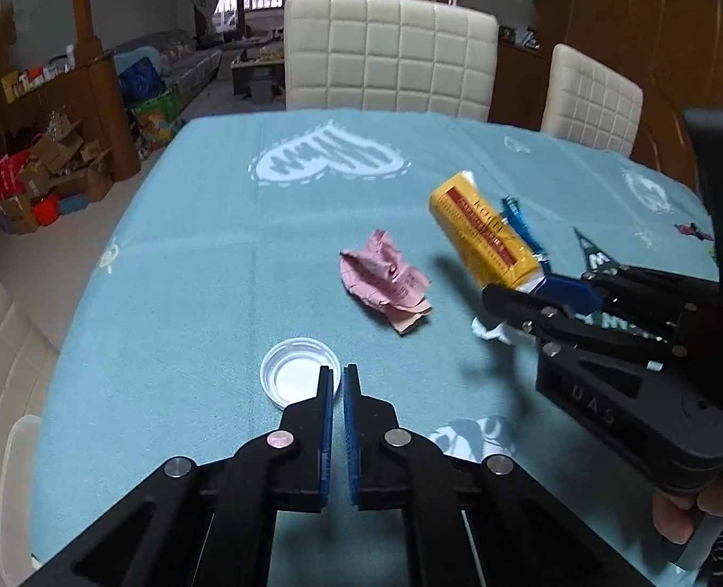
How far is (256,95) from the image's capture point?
8.000 feet

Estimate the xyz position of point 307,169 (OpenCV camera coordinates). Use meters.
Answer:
(-0.051, -0.120, 0.300)

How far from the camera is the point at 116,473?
11.4 cm

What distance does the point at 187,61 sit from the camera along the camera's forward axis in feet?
8.931

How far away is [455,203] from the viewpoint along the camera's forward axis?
17.5 centimetres

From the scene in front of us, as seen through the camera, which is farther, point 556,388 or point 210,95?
point 210,95

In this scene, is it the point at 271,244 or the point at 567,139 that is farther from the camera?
the point at 567,139

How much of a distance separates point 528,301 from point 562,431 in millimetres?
88

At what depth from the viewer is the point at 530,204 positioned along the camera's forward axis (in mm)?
305

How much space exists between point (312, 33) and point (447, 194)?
45.1cm

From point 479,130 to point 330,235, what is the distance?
346mm

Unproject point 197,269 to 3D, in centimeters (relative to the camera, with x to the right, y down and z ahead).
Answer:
(-11.3, -1.6, 20.7)

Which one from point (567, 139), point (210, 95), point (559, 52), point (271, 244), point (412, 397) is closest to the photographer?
point (412, 397)

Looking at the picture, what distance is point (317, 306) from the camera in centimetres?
19.7

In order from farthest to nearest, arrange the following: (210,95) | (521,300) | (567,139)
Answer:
(210,95) > (567,139) > (521,300)

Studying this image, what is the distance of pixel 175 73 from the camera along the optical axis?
2.283m

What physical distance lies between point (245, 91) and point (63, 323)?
2.561 meters

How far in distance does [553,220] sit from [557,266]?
0.076 m

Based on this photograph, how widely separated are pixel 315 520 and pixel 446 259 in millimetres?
188

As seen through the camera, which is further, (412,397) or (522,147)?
(522,147)

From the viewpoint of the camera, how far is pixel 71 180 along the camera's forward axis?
1294 mm

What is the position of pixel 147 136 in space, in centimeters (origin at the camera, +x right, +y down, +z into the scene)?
(-148.1, -111.8, 175.7)

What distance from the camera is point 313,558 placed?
0.108 metres
